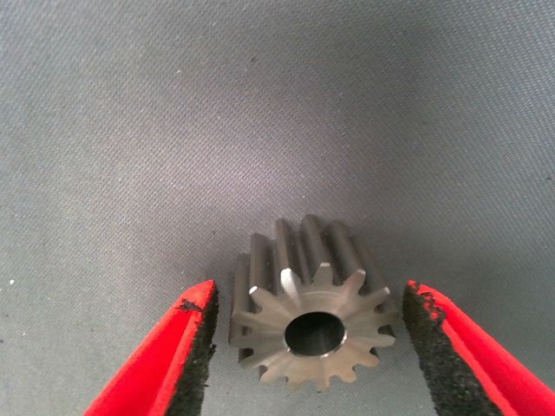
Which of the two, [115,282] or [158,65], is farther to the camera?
[115,282]

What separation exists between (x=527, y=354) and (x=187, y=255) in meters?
0.13

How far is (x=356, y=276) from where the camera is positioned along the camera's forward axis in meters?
0.08

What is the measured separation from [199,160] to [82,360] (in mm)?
82

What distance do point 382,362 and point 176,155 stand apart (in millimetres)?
105

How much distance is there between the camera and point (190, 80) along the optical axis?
0.260 feet

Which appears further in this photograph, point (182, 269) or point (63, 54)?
point (182, 269)

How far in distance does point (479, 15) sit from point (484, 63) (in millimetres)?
11

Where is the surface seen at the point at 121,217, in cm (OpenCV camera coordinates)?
(-4.5, 0.4, 9.2)

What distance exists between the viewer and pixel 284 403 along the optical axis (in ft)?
0.42

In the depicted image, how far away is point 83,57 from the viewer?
0.248ft

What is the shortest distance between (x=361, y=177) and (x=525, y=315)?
0.09m

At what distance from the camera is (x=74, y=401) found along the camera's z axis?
0.12 meters

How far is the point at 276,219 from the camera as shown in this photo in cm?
9.6

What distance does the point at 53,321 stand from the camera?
10.4cm

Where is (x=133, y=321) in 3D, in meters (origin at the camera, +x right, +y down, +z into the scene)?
(-0.048, 0.038, 0.107)

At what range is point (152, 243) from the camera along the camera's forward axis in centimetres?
9.6

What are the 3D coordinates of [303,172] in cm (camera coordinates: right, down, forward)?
(0.5, -0.8, 9.1)

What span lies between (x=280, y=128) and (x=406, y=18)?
0.04m

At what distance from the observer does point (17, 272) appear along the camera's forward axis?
0.316ft
